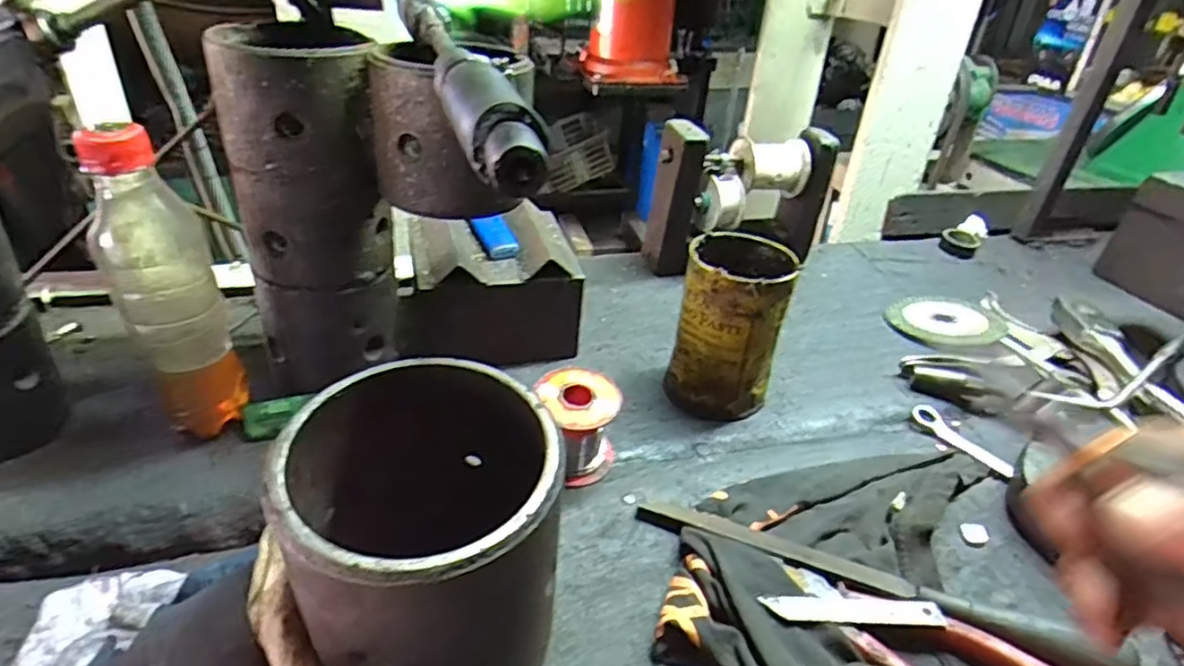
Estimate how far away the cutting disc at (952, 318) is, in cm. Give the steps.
Edges: (883, 318), (1005, 325)
Actual span ≈ 11.2 cm
Span in pixels = √((1005 - 883)² + (325 - 318)²) = 122 px
Focal length ≈ 670 px
Depth = focal length · actual span / span in pixels = 670 · 11.2 / 122 = 61.5 cm
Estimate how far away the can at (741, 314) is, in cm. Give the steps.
Edges: (749, 233), (712, 420)
Actual span ≈ 13.5 cm
Span in pixels = √((749 - 712)² + (420 - 233)²) = 191 px
Depth = focal length · actual span / span in pixels = 670 · 13.5 / 191 = 47.4 cm
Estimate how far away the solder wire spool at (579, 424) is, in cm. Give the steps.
Edges: (578, 367), (578, 487)
Actual span ≈ 7.5 cm
Span in pixels = 487 - 367 = 120 px
Depth = focal length · actual span / span in pixels = 670 · 7.5 / 120 = 41.9 cm
